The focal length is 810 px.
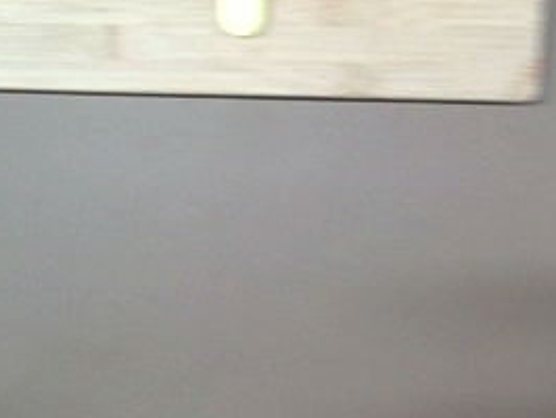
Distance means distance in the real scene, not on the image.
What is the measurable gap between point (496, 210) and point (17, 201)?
0.926ft

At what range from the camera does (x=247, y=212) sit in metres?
0.477

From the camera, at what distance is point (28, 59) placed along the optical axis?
48.9 cm

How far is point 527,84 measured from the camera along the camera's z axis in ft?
1.418

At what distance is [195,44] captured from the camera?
1.525ft

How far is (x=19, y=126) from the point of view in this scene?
0.499 meters

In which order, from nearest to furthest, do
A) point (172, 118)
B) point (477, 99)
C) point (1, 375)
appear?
point (477, 99)
point (172, 118)
point (1, 375)

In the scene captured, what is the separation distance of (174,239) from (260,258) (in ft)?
0.171

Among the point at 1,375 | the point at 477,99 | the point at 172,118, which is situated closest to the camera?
the point at 477,99

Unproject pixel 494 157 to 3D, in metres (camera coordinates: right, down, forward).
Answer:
(0.121, -0.029, 0.448)

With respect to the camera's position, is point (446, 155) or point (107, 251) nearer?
point (446, 155)

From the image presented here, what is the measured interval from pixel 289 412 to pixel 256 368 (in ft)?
0.110

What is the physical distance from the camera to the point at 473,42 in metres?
0.435

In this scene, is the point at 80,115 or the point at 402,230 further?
the point at 80,115

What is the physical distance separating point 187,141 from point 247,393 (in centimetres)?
15.4

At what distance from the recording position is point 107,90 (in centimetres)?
48.1

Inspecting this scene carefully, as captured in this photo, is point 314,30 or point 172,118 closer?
point 314,30

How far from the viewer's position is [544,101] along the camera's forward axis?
440 millimetres

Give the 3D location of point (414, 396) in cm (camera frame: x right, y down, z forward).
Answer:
(8.1, 11.1, 46.6)

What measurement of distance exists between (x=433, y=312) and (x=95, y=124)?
0.738 feet

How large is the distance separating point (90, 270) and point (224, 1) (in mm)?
176

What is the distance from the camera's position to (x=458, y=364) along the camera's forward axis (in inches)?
18.11

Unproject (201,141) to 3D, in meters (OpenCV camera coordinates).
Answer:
(-0.043, -0.038, 0.479)
